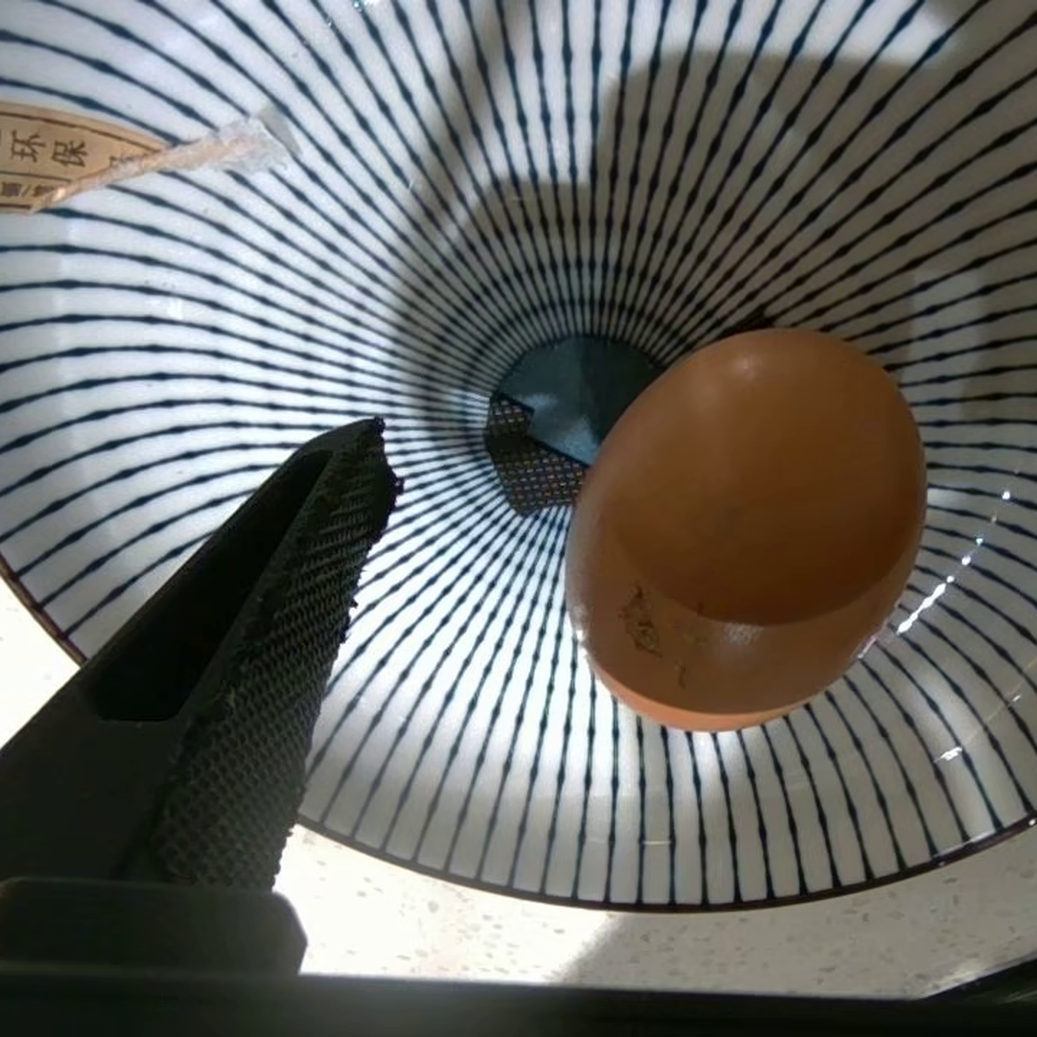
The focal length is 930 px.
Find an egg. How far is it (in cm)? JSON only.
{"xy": [745, 526], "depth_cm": 10.3}
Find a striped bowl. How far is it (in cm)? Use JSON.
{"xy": [162, 287], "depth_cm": 13.3}
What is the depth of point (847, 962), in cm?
22.8
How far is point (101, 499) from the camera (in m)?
0.144
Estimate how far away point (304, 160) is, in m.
0.124
